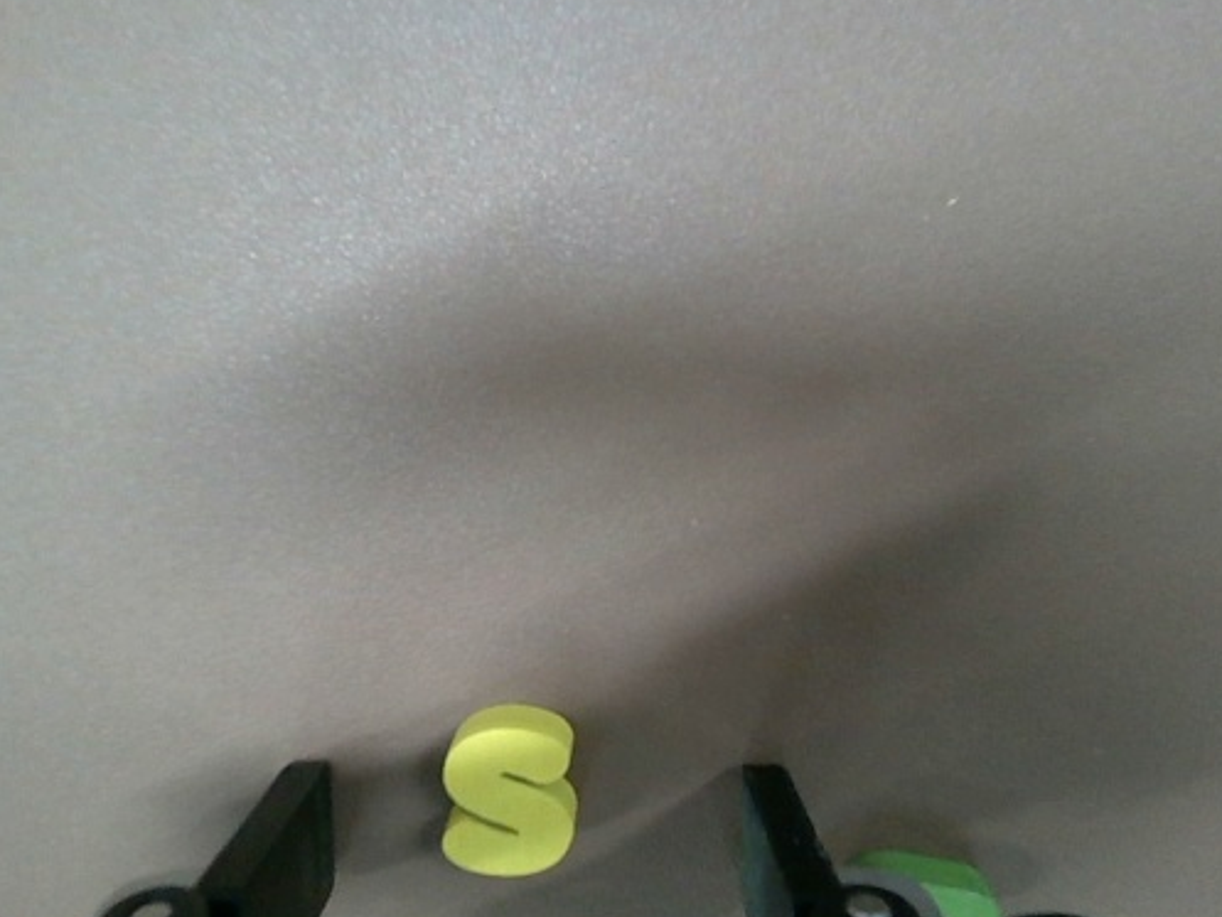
Grasp planning: width of the yellow letter, in m? Leave out the unit.
=> 0.019
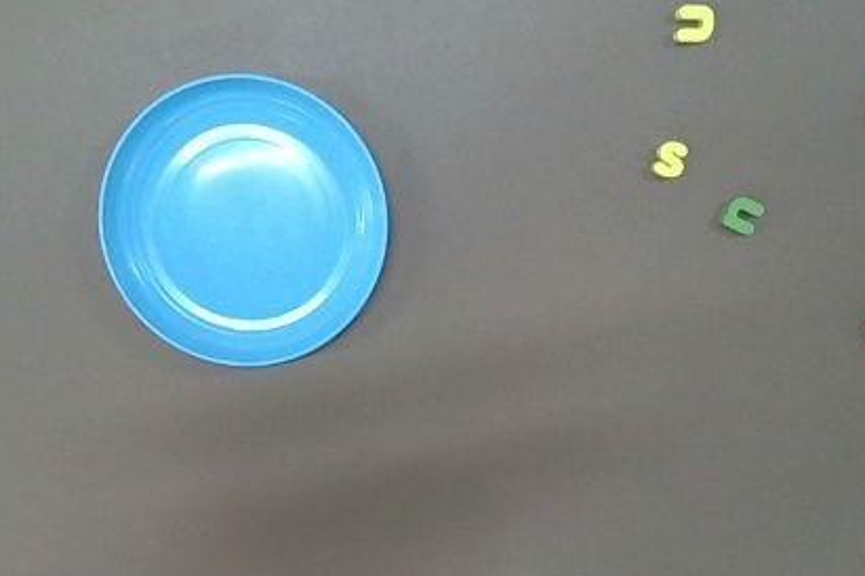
Grasp planning: width of the blue plate, in m? Leave out the unit.
=> 0.195
